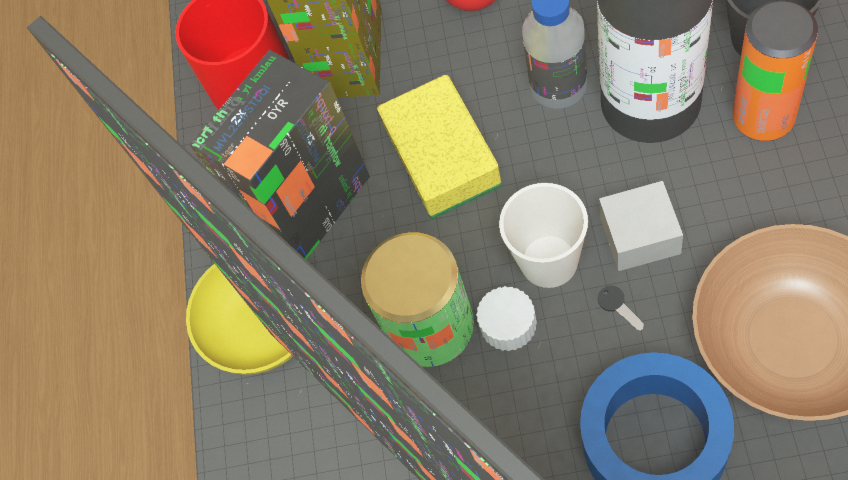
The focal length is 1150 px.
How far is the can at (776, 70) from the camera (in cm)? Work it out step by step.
Real size ≈ 5.2 cm
Edges: (740, 62), (805, 78)
Size in pixels = √((805 − 740)² + (78 − 62)²) = 67 px
Distance = focal length × real size ÷ size in pixels = 1150 × 5.2 ÷ 67 = 89.3 cm
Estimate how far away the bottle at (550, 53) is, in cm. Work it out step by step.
Real size ≈ 5.1 cm
Edges: (525, 55), (585, 51)
Size in pixels = √((585 − 525)² + (55 − 51)²) = 60 px
Distance = focal length × real size ÷ size in pixels = 1150 × 5.1 ÷ 60 = 97.8 cm
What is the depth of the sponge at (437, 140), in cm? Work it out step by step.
Real size ≈ 11.2 cm
Edges: (412, 90), (469, 201)
Size in pixels = √((469 − 412)² + (201 − 90)²) = 125 px
Distance = focal length × real size ÷ size in pixels = 1150 × 11.2 ÷ 125 = 103.0 cm
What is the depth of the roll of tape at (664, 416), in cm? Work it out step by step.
Real size ≈ 11.0 cm
Edges: (581, 416), (732, 416)
Size in pixels = 732 − 581 = 151 px
Distance = focal length × real size ÷ size in pixels = 1150 × 11.0 ÷ 151 = 83.8 cm
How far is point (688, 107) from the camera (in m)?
0.965
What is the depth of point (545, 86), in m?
1.000
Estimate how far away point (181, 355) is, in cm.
197.1
